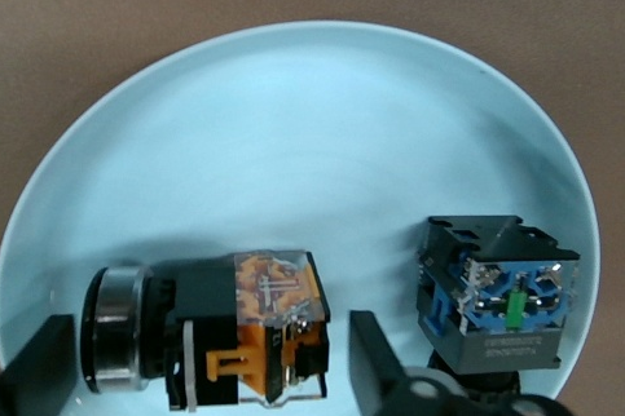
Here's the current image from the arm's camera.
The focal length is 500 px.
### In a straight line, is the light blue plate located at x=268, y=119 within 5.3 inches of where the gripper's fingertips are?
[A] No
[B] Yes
[B] Yes

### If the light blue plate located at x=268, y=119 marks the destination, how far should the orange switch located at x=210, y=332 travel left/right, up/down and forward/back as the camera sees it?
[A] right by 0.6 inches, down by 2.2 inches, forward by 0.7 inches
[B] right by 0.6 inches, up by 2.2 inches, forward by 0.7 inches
[B] right by 0.6 inches, up by 2.2 inches, forward by 0.7 inches

